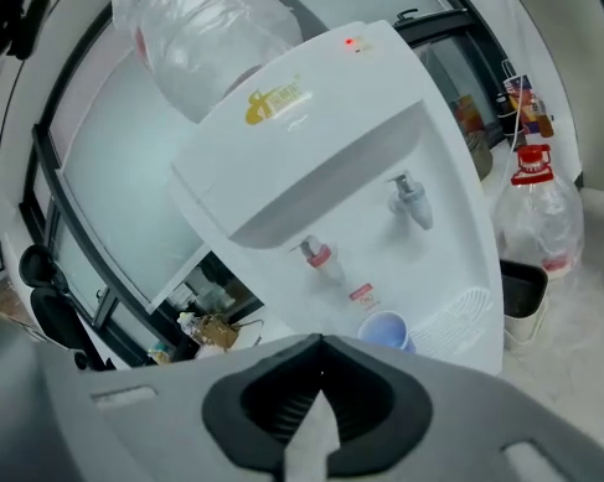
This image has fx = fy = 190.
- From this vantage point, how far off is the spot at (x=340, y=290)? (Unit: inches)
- approx. 9.8 in
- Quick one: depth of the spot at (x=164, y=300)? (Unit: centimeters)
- approx. 116.4 cm
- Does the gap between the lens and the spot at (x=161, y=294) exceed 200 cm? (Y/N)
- N
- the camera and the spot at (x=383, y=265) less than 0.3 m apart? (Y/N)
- Y
